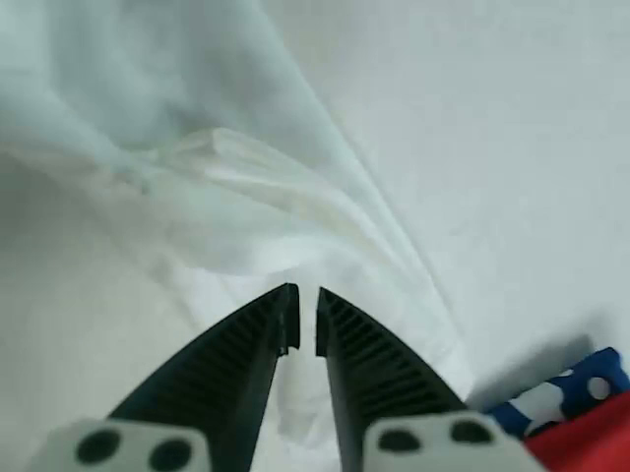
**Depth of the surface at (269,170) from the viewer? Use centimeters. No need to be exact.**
18

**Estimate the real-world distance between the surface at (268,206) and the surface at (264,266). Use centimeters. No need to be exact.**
3

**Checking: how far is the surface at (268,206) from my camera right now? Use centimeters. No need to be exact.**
19

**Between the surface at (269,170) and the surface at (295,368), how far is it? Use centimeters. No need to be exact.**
9

